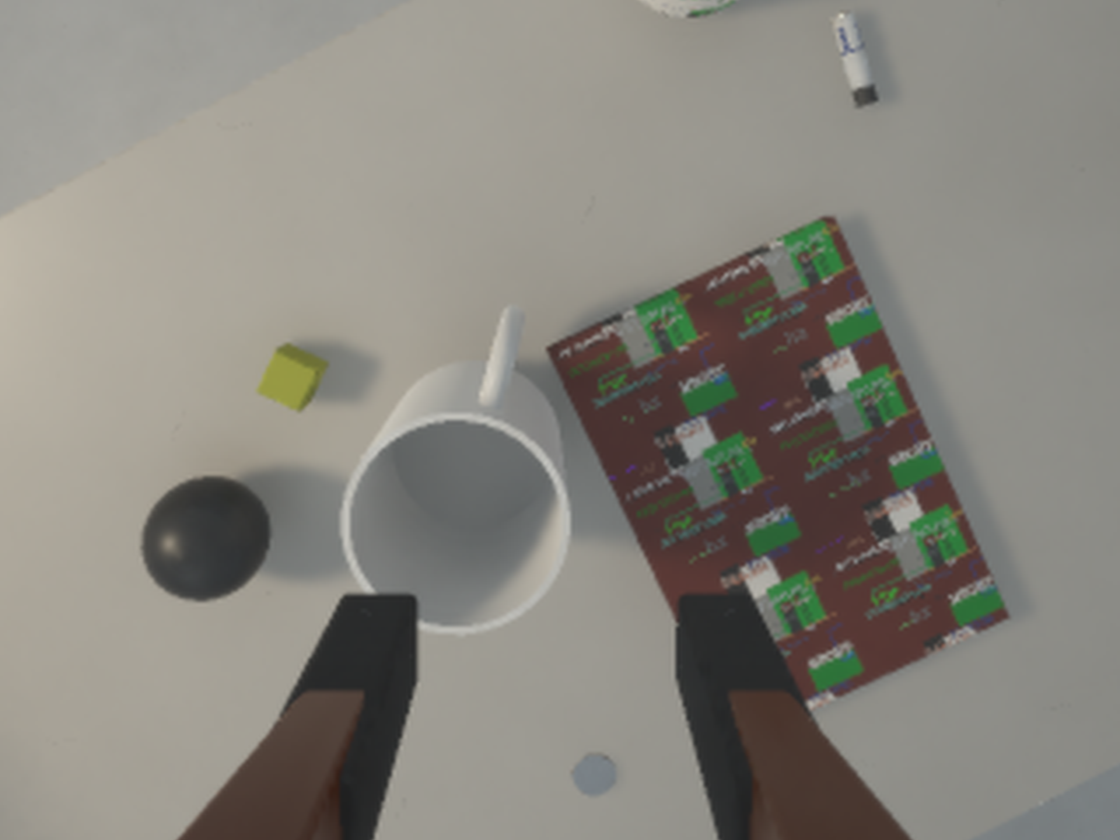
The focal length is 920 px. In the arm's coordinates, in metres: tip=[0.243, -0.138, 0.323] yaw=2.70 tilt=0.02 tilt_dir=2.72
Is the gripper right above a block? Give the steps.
Block: pixel (292, 376)
Where the gripper would land: (536, 319)
Offset right in the picture ≈ -0.115 m
Offset up in the picture ≈ -0.024 m
Picture right, in the arm's axes = (cos(yaw), sin(yaw)) = (cos(2.70), sin(2.70)) = (-0.904, 0.427)
Picture up, in the arm's axes = (-sin(yaw), cos(yaw)) = (-0.427, -0.904)
Move = offset right × picture right + offset up × picture up = -0.115 × (-0.904, 0.427) + (-0.024) × (-0.427, -0.904) = (0.114, -0.027) m
New position = tip + move = (0.243, -0.138) + (0.114, -0.027) = (0.357, -0.165) m
Distance to move = √(0.114² + (-0.027)²) = 0.117 m
Lined up (within 0.02 m)? 0.117 ≥ 0.02, so no
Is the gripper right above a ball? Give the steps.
Ball: pixel (204, 537)
Where the gripper would land: (536, 319)
Offset right in the picture ≈ -0.146 m
Offset up in the picture ≈ -0.090 m
Picture right, in the arm's axes = (cos(yaw), sin(yaw)) = (cos(2.70), sin(2.70)) = (-0.904, 0.427)
Picture up, in the arm's axes = (-sin(yaw), cos(yaw)) = (-0.427, -0.904)
Move = offset right × picture right + offset up × picture up = -0.146 × (-0.904, 0.427) + (-0.090) × (-0.427, -0.904) = (0.170, 0.019) m
New position = tip + move = (0.243, -0.138) + (0.170, 0.019) = (0.413, -0.119) m
Distance to move = √(0.170² + 0.019²) = 0.171 m
Lined up (within 0.02 m)? 0.171 ≥ 0.02, so no
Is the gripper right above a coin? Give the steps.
Coin: pixel (593, 775)
Where the gripper would land: (536, 319)
Offset right in the picture ≈ 0.031 m
Offset up in the picture ≈ -0.236 m
Picture right, in the arm's axes = (cos(yaw), sin(yaw)) = (cos(2.70), sin(2.70)) = (-0.904, 0.427)
Picture up, in the arm's axes = (-sin(yaw), cos(yaw)) = (-0.427, -0.904)
Move = offset right × picture right + offset up × picture up = 0.031 × (-0.904, 0.427) + (-0.236) × (-0.427, -0.904) = (0.073, 0.227) m
New position = tip + move = (0.243, -0.138) + (0.073, 0.227) = (0.316, 0.089) m
Distance to move = √(0.073² + 0.227²) = 0.238 m
Lined up (within 0.02 m)? 0.238 ≥ 0.02, so no
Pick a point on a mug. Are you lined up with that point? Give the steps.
Mug: pixel (463, 495)
Where the gripper would land: (536, 319)
Offset right in the picture ≈ -0.036 m
Offset up in the picture ≈ -0.088 m
Picture right, in the arm's axes = (cos(yaw), sin(yaw)) = (cos(2.70), sin(2.70)) = (-0.904, 0.427)
Picture up, in the arm's axes = (-sin(yaw), cos(yaw)) = (-0.427, -0.904)
Move = offset right × picture right + offset up × picture up = -0.036 × (-0.904, 0.427) + (-0.088) × (-0.427, -0.904) = (0.070, 0.064) m
New position = tip + move = (0.243, -0.138) + (0.070, 0.064) = (0.313, -0.074) m
Distance to move = √(0.070² + 0.064²) = 0.095 m
Lined up (within 0.02 m)? 0.095 ≥ 0.02, so no
